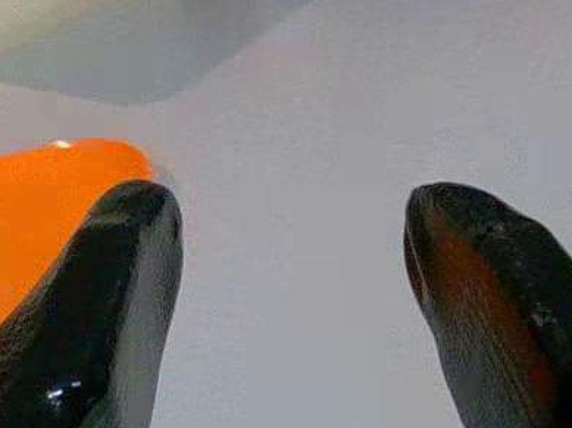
Estimate the camera's range to the surface at (169,241).
around 3.6 in
Is the surface at (278,390) nearer the camera than the surface at (174,289), or is it the reverse?
the surface at (174,289)
how far apart the surface at (169,241) and the surface at (544,283)
around 2.1 in
How much farther than the surface at (502,359) is the surface at (150,136) from the camera?
around 13.7 in
Estimate the distance that separates the surface at (502,359) and the surface at (150,136).
around 14.8 in
From where this photo was taken, how far away is the surface at (544,283)?
around 2.7 in
